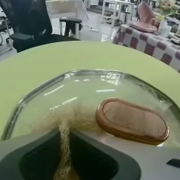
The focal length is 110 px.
<question>Please compute the straight-line distance between the knob @ column 131, row 120 and the spot at column 73, row 43. In millimetres, please.</question>
<answer>329 mm.</answer>
<question>What's farther from the viewpoint: the spot at column 48, row 84 or the knob @ column 131, row 120?</question>
<answer>The spot at column 48, row 84.</answer>
<question>The spot at column 44, row 14 and the spot at column 78, row 84: which of them is farther from the lens?</question>
<answer>The spot at column 44, row 14.</answer>
<question>How much deeper does the spot at column 95, row 17 sit in the image than the spot at column 73, row 43 (millimetres)?</question>
<answer>3621 mm.</answer>
<question>How far back from the lens is the spot at column 57, row 30 (millimetres)?</question>
<answer>2346 mm.</answer>
<question>Please determine how far apart the spot at column 78, row 84 and the spot at column 95, row 17 are. In millimetres, please.</question>
<answer>4729 mm.</answer>
<question>Estimate the camera's range to the spot at column 113, row 16. In millimetres, please.</question>
<answer>3109 mm.</answer>
